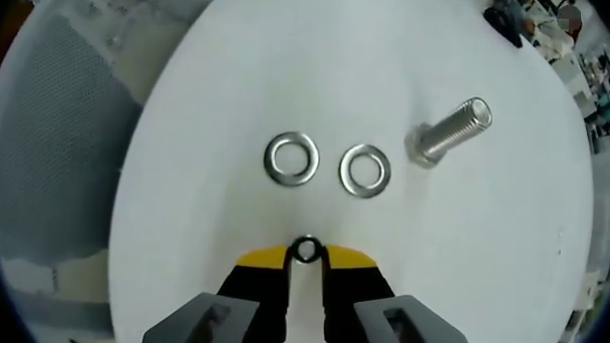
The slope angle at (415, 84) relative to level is 0°.
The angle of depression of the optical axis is 79°.
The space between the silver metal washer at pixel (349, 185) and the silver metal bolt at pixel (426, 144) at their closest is 2 centimeters.
